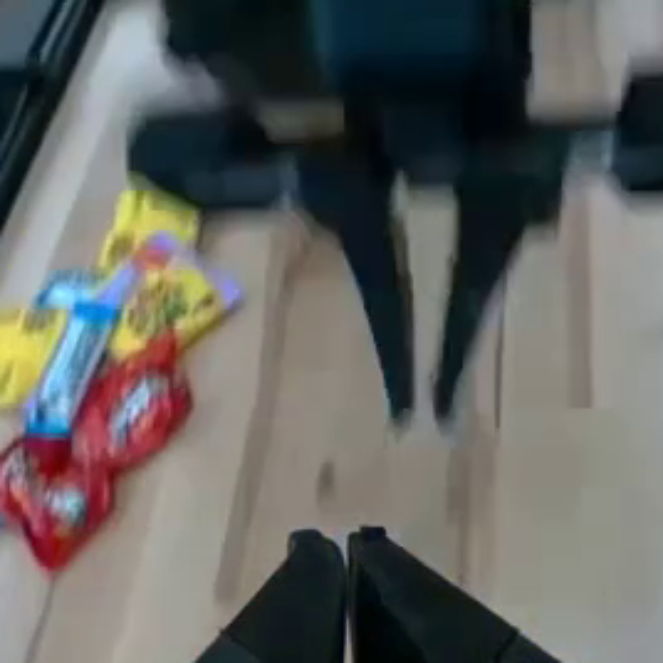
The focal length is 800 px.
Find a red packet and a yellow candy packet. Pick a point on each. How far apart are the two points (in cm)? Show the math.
Red packet: pixel (53, 500), depth ≈ 42.7 cm
Yellow candy packet: pixel (184, 295), depth ≈ 48.5 cm
Offset across the image ≈ 13.5 cm
Depth offset = 48.5 - 42.7 = 5.8 cm
Straight-line distance = √(offset across the image² + depth offset²) = √(13.5² + 5.8²) = 14.7 cm
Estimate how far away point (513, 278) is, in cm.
43.6
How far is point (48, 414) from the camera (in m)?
0.472
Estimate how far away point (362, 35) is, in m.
0.208
